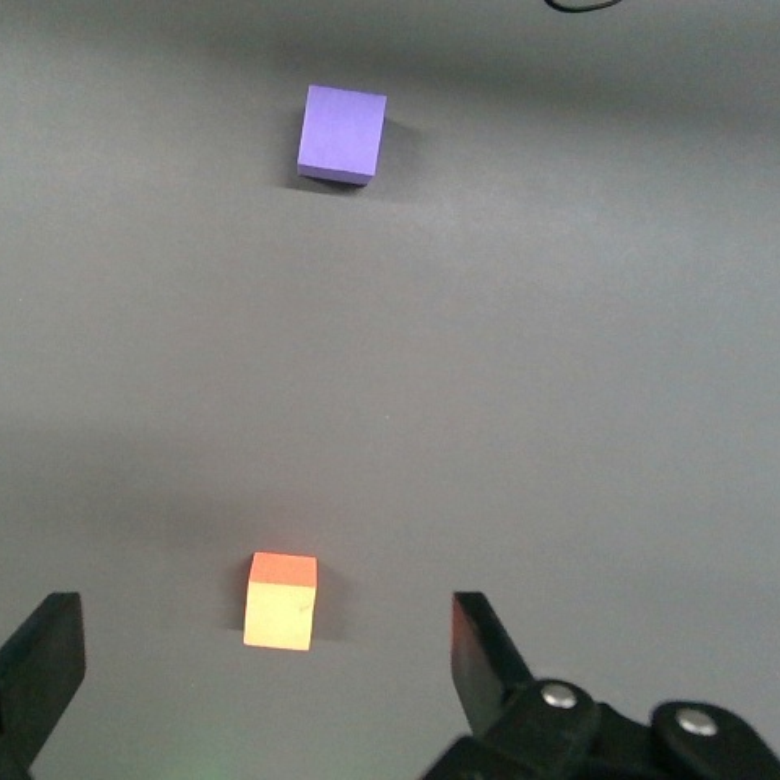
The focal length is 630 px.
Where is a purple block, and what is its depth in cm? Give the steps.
Pixel: (342, 137)
Endpoints: (334, 179), (348, 91)
Apparent span = √((348 − 334)² + (179 − 91)²) = 89 px
Physical span ≈ 6.5 cm
Distance from the camera = focal length × physical span / apparent span = 630 × 6.5 / 89 = 46.0 cm
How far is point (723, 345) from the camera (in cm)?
56.5
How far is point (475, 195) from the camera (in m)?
0.547
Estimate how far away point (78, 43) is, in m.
0.533
